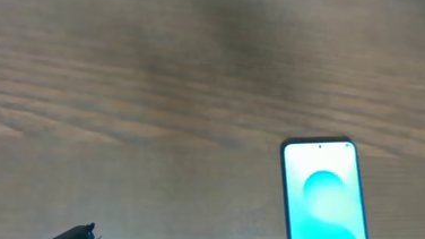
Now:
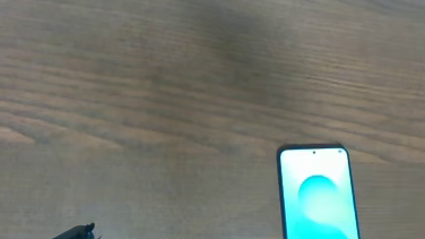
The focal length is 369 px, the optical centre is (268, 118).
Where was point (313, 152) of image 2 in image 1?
[319, 146]
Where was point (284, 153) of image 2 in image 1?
[288, 147]
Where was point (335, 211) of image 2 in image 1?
[341, 208]
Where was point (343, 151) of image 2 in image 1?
[350, 145]
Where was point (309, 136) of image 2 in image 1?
[314, 129]
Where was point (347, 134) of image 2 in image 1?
[355, 127]
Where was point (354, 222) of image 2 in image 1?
[361, 220]
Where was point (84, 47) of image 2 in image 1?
[76, 34]
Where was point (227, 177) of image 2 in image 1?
[229, 172]
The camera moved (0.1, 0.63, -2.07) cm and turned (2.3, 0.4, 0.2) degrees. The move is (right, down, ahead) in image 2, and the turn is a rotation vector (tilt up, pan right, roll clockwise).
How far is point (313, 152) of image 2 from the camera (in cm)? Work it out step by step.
Same point in image 1: (319, 146)
Lens distortion: small
Corrected for the turn = (319, 146) rotated by (-2.3, -0.4, -0.2) degrees = (317, 161)
Shift in y = 161 - 152 = 9 px, too small to triangulate
Estimated depth ~ 37.1 cm
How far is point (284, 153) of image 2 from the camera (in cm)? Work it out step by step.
Same point in image 1: (288, 147)
Lens distortion: small
Corrected for the turn = (288, 147) rotated by (-2.3, -0.4, -0.2) degrees = (286, 162)
Shift in y = 162 - 153 = 9 px, too small to triangulate
Estimated depth ~ 36.4 cm
